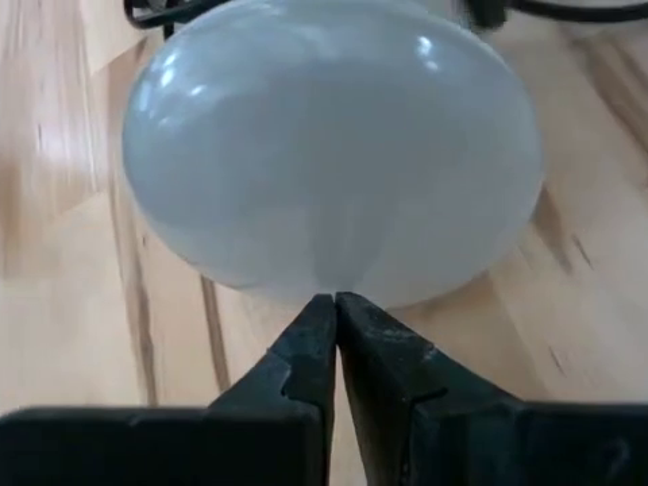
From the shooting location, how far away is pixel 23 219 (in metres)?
0.215

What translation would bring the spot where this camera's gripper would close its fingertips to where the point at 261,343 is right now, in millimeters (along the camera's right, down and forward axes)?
(-26, 16, 41)

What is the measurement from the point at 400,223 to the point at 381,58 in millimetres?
34

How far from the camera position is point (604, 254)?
124 mm

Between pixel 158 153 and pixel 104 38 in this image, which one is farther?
pixel 104 38

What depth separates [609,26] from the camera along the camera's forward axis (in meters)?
0.140

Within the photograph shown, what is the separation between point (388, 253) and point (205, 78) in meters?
0.054

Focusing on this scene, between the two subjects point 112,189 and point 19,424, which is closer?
point 19,424

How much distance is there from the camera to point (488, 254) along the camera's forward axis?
10.8cm

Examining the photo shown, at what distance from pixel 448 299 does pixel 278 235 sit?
6.1 centimetres

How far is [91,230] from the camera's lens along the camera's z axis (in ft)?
0.639

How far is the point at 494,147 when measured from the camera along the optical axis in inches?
3.61

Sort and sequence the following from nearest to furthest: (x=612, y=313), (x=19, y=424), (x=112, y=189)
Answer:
(x=19, y=424)
(x=612, y=313)
(x=112, y=189)

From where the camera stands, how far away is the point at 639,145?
0.419 ft

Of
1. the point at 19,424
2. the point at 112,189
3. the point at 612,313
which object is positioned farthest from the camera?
the point at 112,189

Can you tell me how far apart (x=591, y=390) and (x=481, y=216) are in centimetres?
5.7

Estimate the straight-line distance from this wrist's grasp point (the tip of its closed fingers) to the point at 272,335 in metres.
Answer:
0.048

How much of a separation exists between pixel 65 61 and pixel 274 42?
21.6cm

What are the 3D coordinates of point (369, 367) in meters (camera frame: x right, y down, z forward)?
(0.008, 0.023, 0.082)

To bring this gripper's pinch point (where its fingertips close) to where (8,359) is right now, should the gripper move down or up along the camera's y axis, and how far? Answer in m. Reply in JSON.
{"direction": "down", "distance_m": 0.035}

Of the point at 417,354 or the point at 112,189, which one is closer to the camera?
the point at 417,354

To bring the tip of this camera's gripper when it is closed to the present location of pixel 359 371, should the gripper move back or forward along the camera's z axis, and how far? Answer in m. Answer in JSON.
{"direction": "back", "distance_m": 0.021}

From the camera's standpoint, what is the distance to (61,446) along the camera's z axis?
0.034 meters

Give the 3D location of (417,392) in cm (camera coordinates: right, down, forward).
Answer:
(1.3, 2.1, 6.3)

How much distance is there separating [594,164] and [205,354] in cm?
13.8

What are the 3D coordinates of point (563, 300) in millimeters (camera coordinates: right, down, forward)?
(65, 16, 124)

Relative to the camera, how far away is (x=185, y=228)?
0.103 meters
